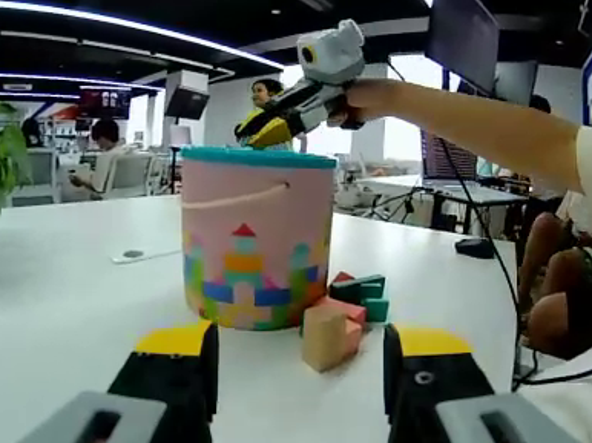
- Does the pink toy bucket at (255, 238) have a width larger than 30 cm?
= No.
